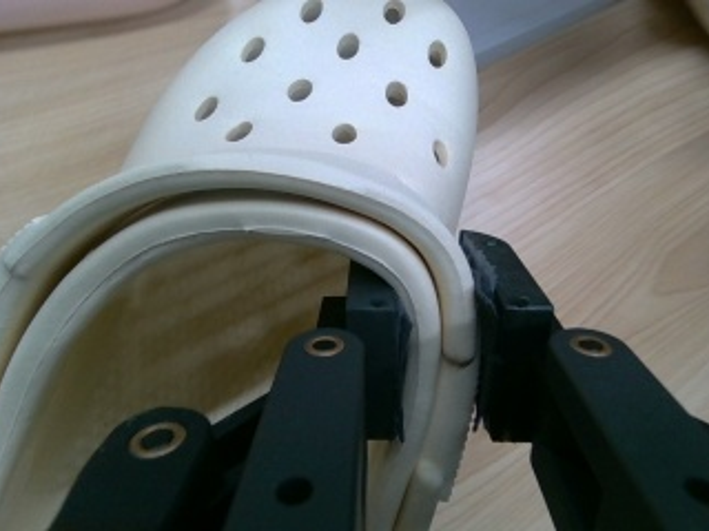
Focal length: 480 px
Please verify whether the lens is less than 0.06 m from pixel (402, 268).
no
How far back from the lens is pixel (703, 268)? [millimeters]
221 mm
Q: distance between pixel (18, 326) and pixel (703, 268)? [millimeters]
263 mm
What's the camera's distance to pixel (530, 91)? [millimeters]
244 mm
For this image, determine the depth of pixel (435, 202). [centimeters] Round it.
10 cm
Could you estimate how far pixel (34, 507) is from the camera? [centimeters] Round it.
10 cm
